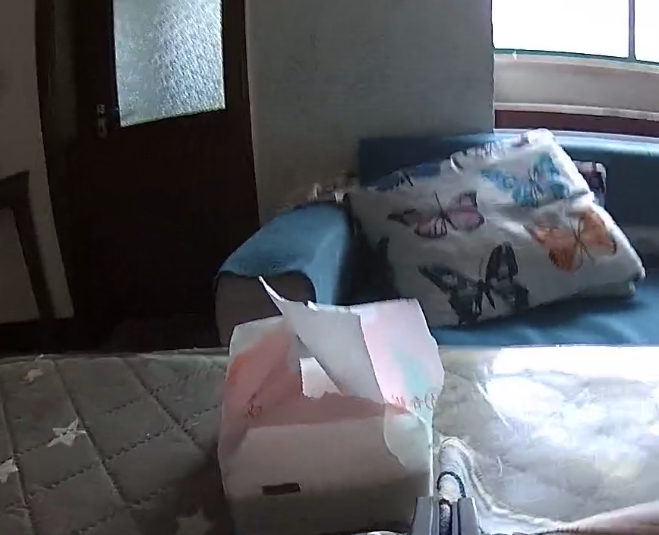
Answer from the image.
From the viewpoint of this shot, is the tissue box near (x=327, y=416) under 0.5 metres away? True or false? true
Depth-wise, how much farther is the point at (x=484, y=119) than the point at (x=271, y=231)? 0.41 metres
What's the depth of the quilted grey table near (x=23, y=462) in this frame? 0.31 metres
